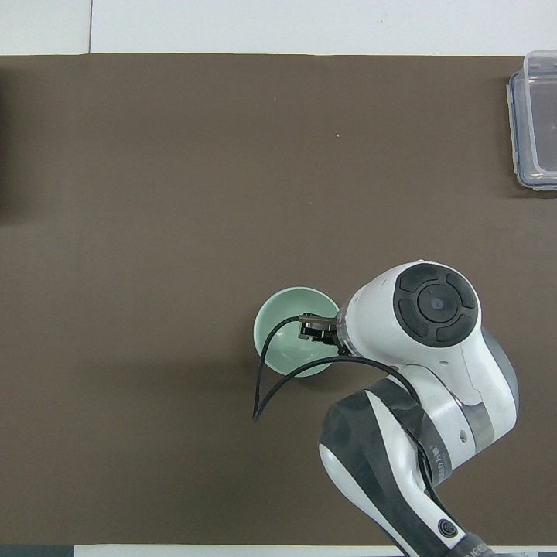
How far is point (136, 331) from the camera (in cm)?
84.9
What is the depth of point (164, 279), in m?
0.860
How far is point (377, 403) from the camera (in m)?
0.440
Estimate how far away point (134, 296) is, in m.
0.853
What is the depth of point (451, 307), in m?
0.416
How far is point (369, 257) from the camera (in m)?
0.864
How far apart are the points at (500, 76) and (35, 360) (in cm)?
89.3
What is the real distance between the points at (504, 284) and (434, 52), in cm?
41.0
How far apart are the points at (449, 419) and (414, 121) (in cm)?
59.5
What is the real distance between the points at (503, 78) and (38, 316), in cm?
85.8
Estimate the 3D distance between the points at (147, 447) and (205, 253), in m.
0.319
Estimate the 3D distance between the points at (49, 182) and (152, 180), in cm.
17.1
